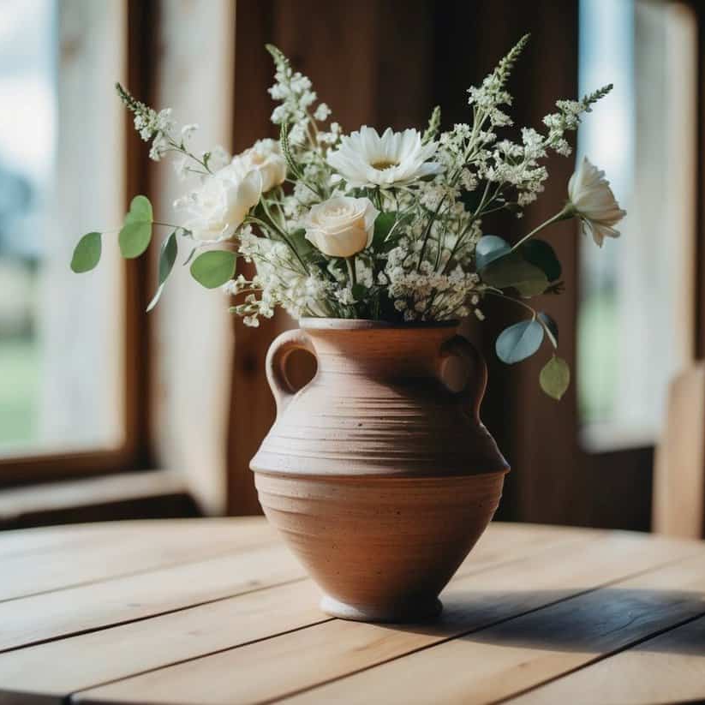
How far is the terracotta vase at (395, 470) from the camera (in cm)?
97.6
